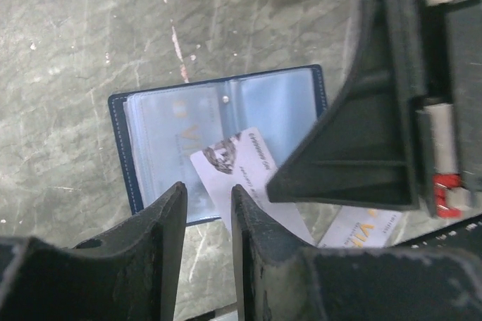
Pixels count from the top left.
Question: How far do the arm's fingertips sit from the pale VIP credit card near 235,162?
Answer: The fingertips are 1.9 in from the pale VIP credit card near 235,162.

Question: Checking alignment with the card holder near 172,120: does the arm go left or right?
Answer: Confirmed: left.

Question: Tool tip moves 5.6 in along its heading. Still short of the card holder near 172,120 afterwards? Return a boolean.
Answer: False

